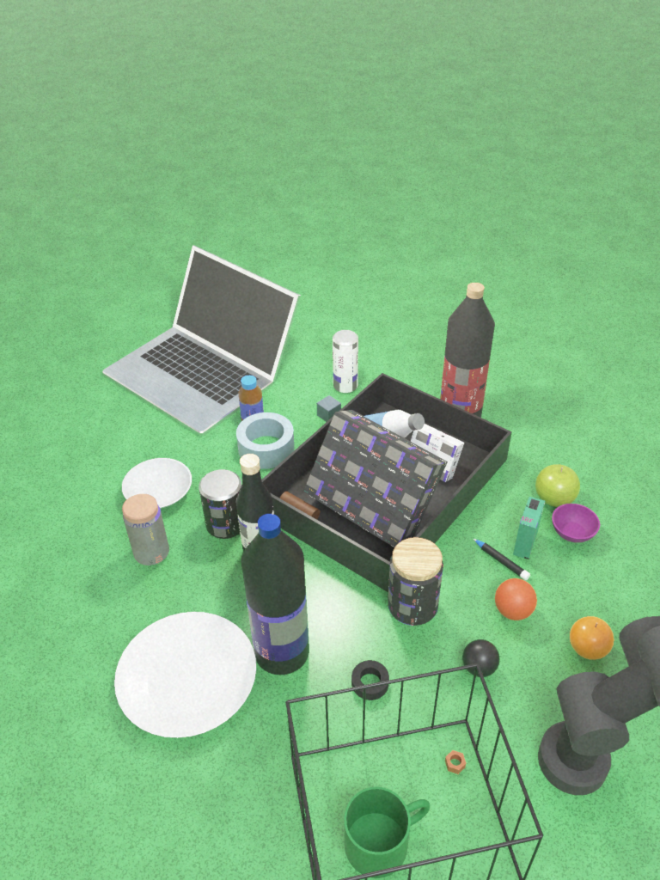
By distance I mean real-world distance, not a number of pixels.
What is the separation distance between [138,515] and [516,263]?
1256mm

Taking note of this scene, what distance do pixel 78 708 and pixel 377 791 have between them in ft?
1.57

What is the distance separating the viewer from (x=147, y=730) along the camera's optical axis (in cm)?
119.9

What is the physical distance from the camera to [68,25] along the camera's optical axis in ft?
11.78

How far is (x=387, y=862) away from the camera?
40.81 inches

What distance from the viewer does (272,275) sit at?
211.5cm

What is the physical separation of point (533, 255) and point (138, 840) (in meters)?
1.67

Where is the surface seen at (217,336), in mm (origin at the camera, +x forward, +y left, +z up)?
(1862, 253, 233)

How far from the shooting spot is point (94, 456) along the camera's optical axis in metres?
1.65

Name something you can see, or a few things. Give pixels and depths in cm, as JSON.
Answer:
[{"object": "can", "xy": [345, 361], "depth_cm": 170.9}, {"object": "box", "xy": [374, 477], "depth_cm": 142.6}]

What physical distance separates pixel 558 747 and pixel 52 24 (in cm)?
365.4

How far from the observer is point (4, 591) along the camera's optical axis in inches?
55.49

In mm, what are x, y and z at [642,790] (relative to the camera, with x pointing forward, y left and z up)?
(1147, -433, -486)

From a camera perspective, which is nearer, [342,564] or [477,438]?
[342,564]

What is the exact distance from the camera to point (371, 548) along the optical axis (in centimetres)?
146.1

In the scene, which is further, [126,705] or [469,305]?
[469,305]

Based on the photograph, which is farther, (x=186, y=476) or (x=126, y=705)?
(x=186, y=476)

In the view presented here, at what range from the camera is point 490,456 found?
152.2 centimetres
